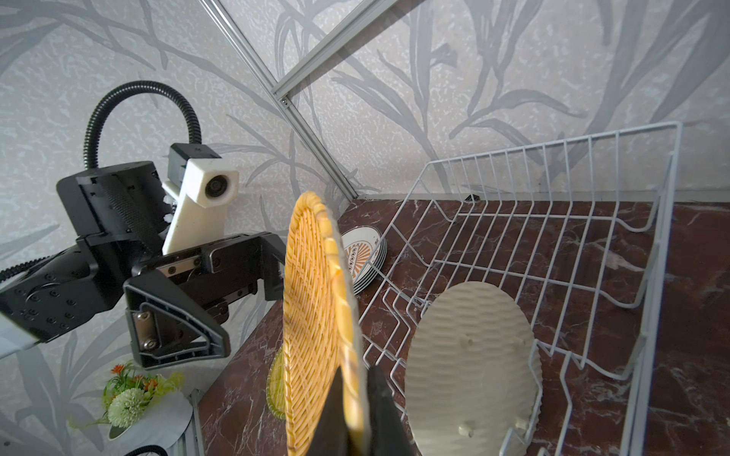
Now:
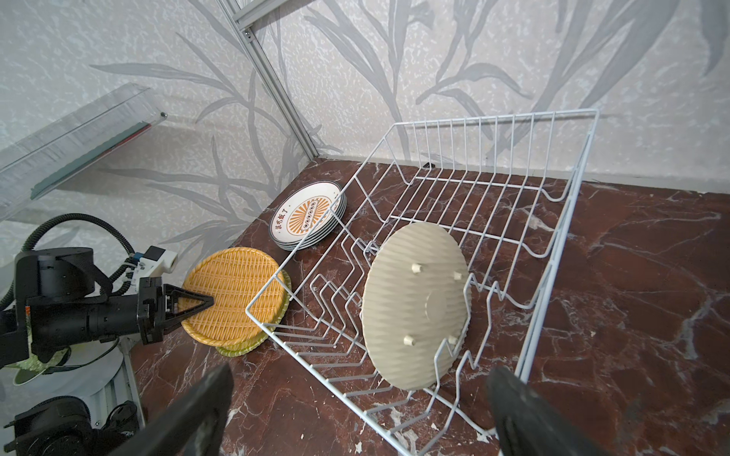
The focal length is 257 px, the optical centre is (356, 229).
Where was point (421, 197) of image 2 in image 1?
[467, 235]
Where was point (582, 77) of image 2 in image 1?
[648, 85]
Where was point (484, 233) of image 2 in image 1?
[547, 278]
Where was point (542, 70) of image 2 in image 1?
[593, 86]
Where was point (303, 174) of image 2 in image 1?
[344, 218]
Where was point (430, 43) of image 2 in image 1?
[457, 80]
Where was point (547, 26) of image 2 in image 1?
[591, 41]
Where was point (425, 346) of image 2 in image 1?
[486, 434]
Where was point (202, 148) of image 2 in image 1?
[252, 207]
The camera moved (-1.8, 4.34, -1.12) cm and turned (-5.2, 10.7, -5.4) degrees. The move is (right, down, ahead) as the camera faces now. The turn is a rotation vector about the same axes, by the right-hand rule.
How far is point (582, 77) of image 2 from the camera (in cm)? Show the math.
Same point in image 1: (648, 85)
Lens distortion: small, but non-square pixels can throw off triangulation
Depth by eye ≈ 37.0 cm
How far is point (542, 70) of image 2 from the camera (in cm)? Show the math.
Same point in image 1: (593, 86)
Lens distortion: small, but non-square pixels can throw off triangulation
Depth by eye ≈ 39.1 cm
